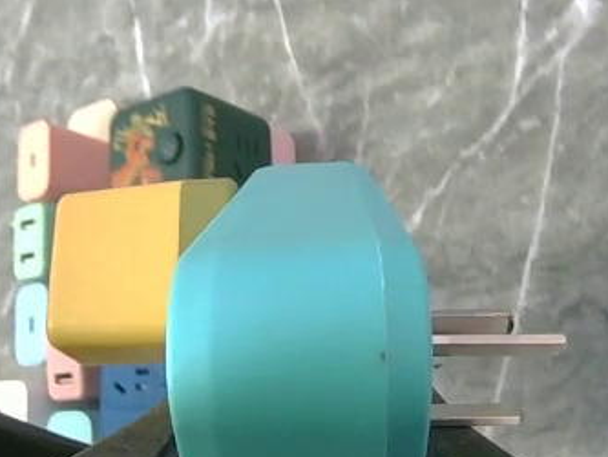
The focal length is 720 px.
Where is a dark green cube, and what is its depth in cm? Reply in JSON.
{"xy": [187, 136], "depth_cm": 30.9}
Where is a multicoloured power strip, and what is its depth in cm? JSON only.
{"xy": [33, 245], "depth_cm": 37.6}
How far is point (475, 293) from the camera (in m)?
0.322
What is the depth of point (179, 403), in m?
0.084
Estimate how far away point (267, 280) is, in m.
0.085
